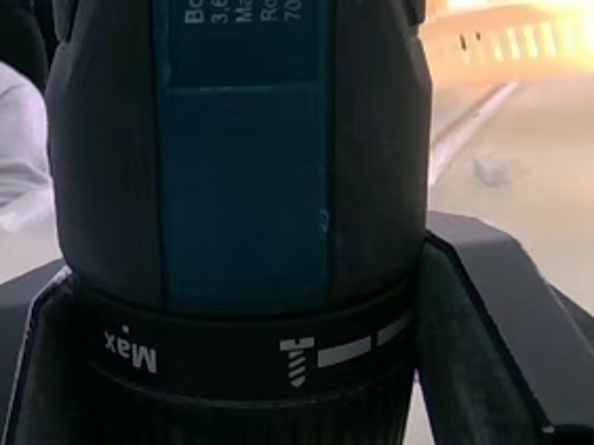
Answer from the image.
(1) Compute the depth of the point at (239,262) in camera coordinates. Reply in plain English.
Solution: Close to 2.8 in.
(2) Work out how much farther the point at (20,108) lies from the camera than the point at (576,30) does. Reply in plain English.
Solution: 19.4 in behind.
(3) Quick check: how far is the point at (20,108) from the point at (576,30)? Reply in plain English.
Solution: It's about 26.6 in.
